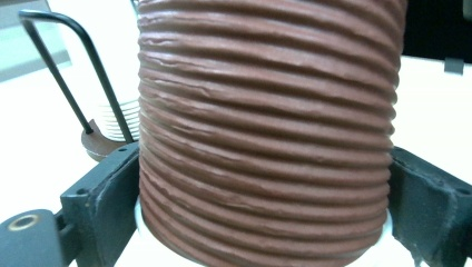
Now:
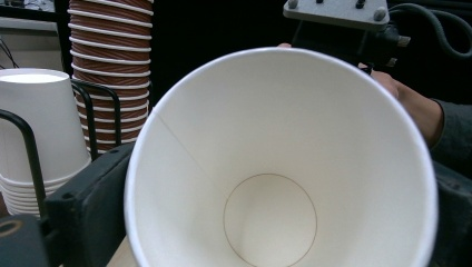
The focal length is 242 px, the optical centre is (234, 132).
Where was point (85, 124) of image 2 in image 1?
hidden
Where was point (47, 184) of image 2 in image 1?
[122, 102]
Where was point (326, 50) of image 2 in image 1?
out of view
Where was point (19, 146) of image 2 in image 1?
[87, 61]
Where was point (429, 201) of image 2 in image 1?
moved
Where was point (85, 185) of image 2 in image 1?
on the gripper
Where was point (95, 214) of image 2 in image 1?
on the gripper
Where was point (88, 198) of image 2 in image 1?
on the gripper
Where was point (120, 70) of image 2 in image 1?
out of view
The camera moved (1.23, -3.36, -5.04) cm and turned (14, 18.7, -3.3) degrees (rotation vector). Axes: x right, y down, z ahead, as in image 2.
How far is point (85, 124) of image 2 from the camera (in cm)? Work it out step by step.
Same point in image 1: hidden, so can't triangulate
Estimated depth ≈ 28.0 cm
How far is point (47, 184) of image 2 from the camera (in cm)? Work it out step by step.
Same point in image 1: (122, 102)
Lens distortion: small
With the camera's turn undone = (122, 102) rotated by (-14, -18.7, 3.3) degrees = (6, 151)
Disparity in x = 6 - 47 = -41 px
Pixels from centre = 6 - 234 = -228 px
Depth = (focal length × move right - pixels from centre × move ahead) / disparity = (242 × 1.23 - (-228) × (-5.04)) / (-41) = (297.66 - 1149.12) / (-41) = -851.46 / (-41) = 20.8 cm
